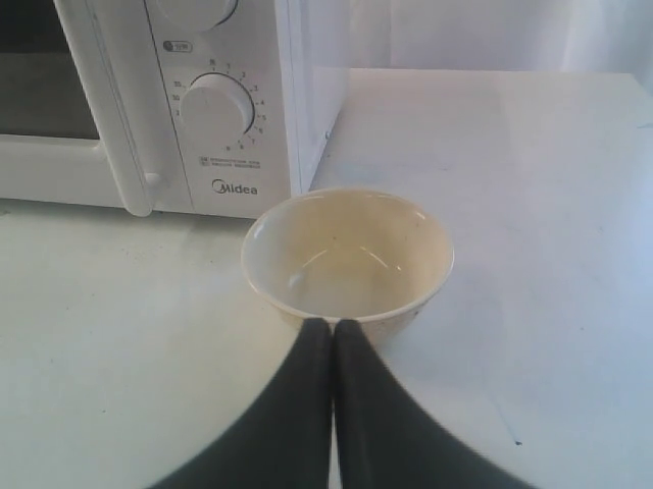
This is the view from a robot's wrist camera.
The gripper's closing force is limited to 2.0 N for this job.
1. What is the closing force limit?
2.0 N
2. What distance is the bowl at (347, 256) from the camera at?
38.4 cm
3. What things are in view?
Bowl, microwave, white tabletop, dark gripper
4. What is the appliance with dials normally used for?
It is normally used for heating food.
5. Find the distance between point (60, 457) and the camera.
27.3 cm
6. What depth does the camera see point (517, 187) at?
48.3 cm
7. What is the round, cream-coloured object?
It is an empty bowl.
